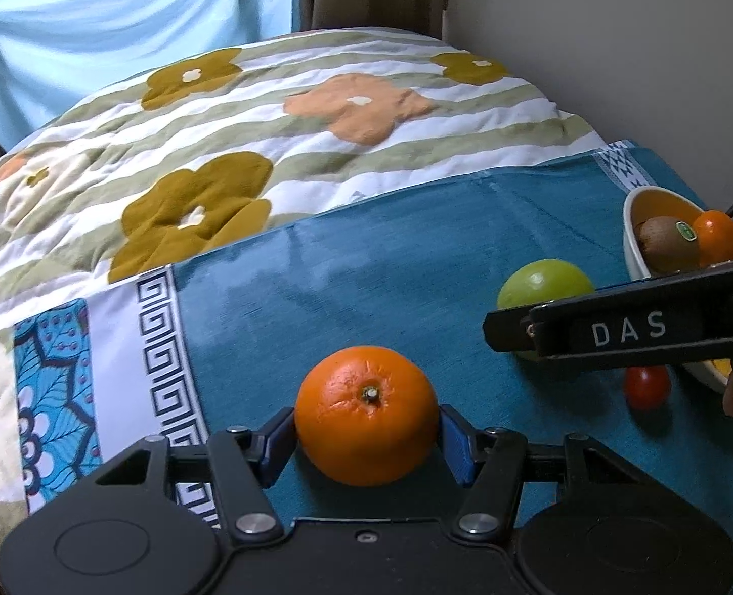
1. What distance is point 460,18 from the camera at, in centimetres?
I'd estimate 104 cm.
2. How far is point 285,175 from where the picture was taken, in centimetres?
Around 54 cm.
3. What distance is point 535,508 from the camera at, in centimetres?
14 cm, roughly.
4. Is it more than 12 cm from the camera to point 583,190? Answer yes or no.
Yes.
